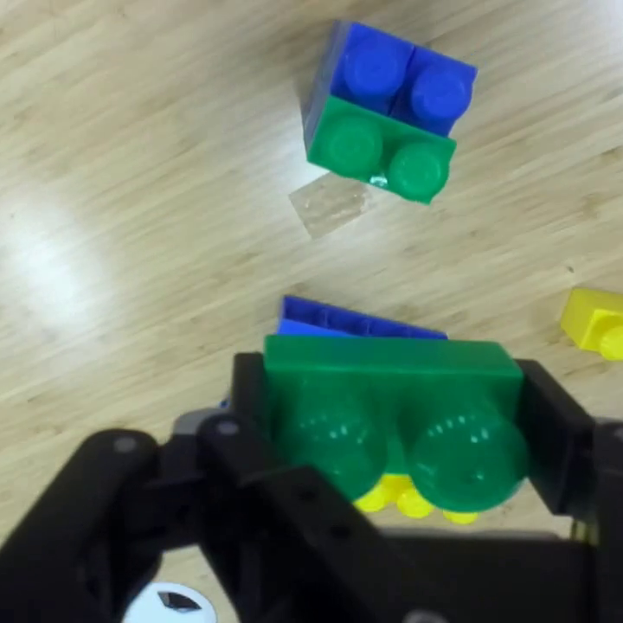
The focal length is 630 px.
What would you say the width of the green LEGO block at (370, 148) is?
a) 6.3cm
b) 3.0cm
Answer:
b)
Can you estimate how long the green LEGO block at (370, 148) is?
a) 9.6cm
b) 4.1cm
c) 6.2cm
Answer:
c)
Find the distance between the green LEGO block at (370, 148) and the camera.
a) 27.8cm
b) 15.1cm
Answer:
a)
